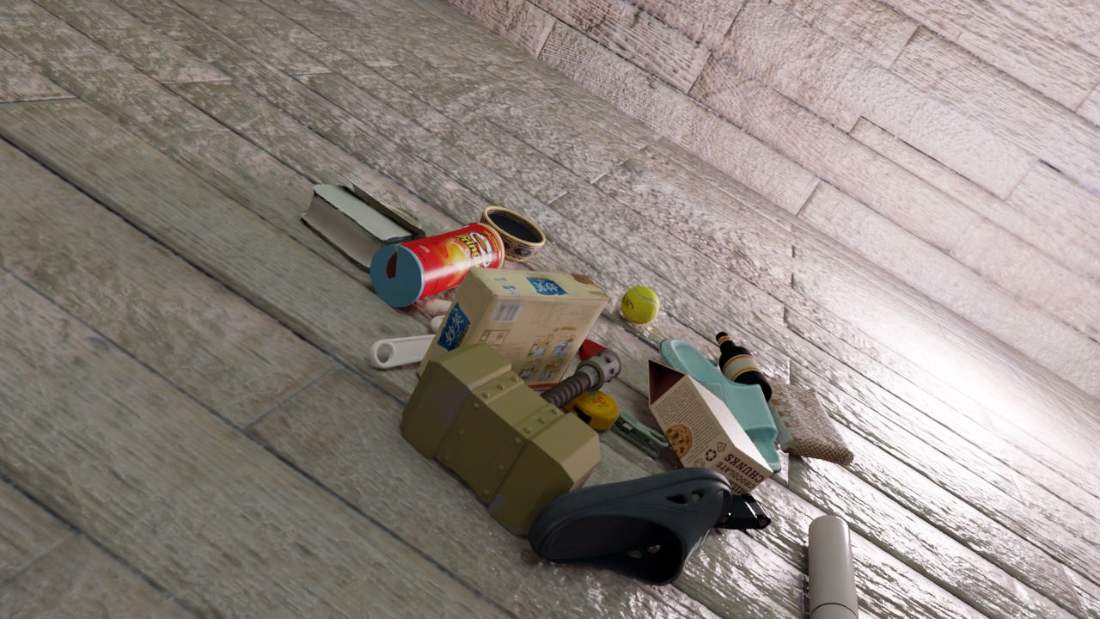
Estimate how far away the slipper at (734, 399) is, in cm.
119.3
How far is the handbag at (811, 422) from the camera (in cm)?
129.6
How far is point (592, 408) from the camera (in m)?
1.006
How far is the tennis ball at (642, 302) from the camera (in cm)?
135.2
